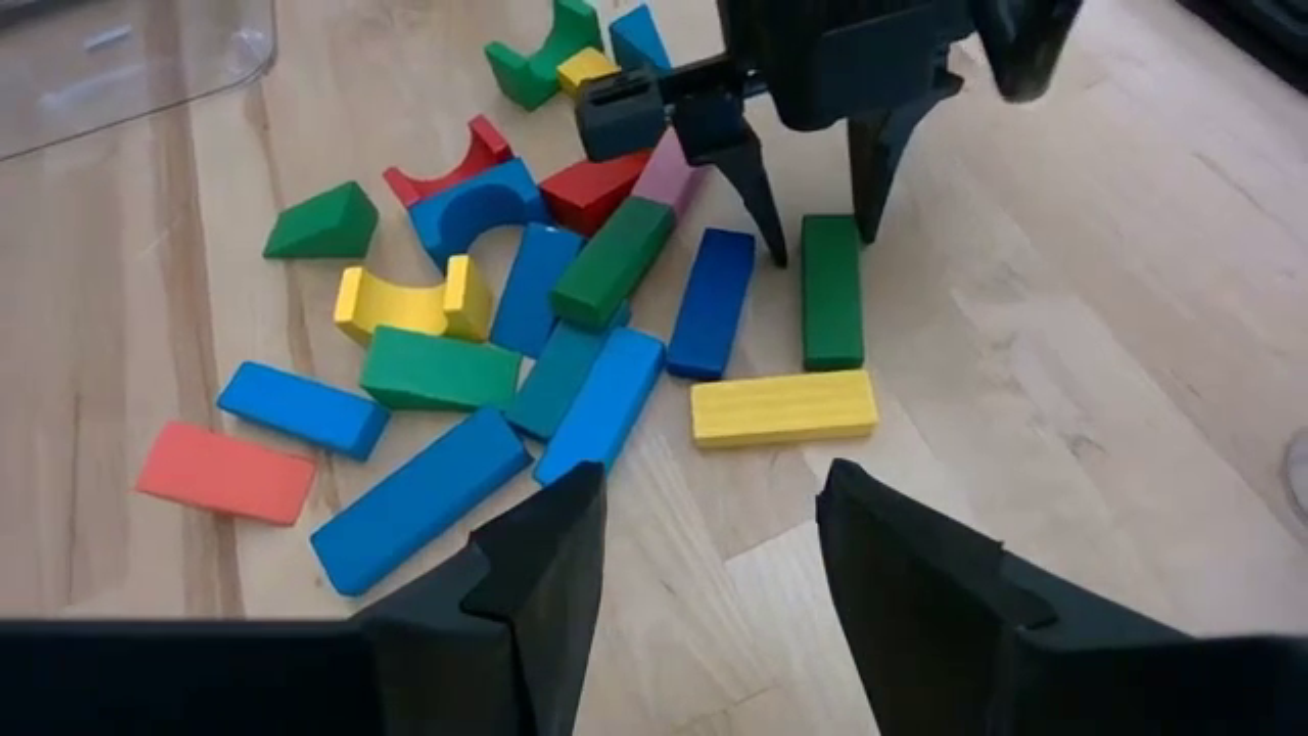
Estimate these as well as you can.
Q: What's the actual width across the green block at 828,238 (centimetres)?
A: 2.4cm
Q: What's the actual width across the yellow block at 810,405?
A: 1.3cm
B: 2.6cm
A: B
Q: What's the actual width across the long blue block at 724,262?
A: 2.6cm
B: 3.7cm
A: A
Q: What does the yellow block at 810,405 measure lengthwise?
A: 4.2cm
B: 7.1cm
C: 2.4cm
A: B
